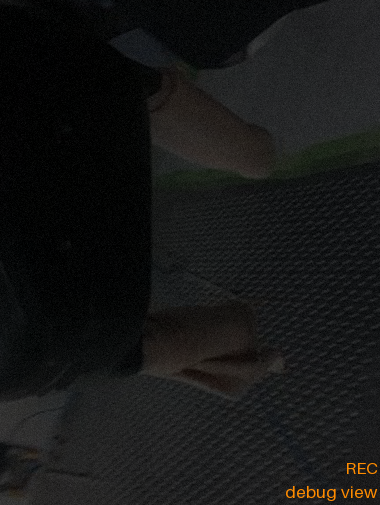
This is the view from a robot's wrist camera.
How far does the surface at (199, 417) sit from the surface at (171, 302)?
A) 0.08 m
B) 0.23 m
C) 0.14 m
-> B)
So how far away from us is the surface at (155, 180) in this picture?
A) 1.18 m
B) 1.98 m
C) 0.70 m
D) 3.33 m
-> A)
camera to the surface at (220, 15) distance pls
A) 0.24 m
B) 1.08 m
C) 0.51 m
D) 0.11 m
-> B)
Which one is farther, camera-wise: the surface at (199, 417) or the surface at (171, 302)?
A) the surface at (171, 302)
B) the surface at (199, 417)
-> A)
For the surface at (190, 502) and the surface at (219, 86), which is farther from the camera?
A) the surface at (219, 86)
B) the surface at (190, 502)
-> A)
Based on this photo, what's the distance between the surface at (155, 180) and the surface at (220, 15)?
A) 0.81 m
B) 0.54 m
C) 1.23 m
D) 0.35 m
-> D)
